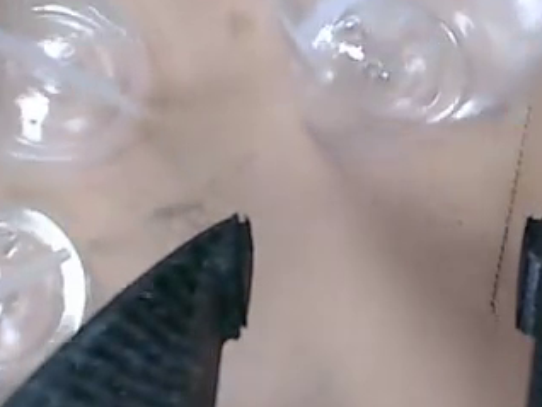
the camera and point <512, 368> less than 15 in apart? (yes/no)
Yes.
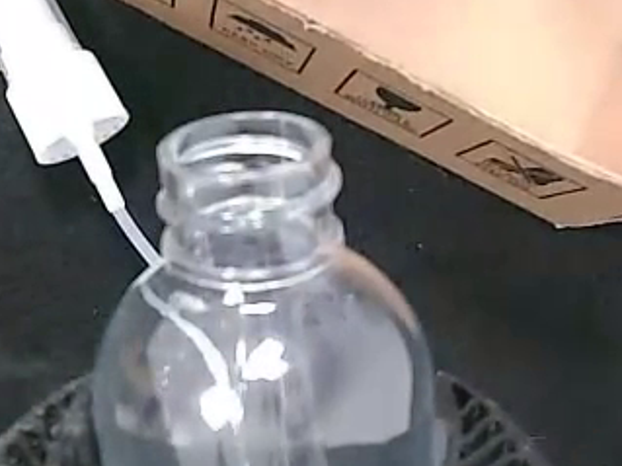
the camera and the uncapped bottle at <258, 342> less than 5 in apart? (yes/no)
Yes.
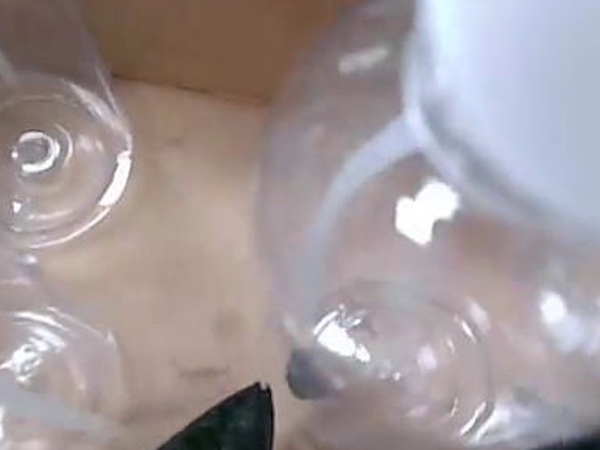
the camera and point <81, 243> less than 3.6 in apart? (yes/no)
No.
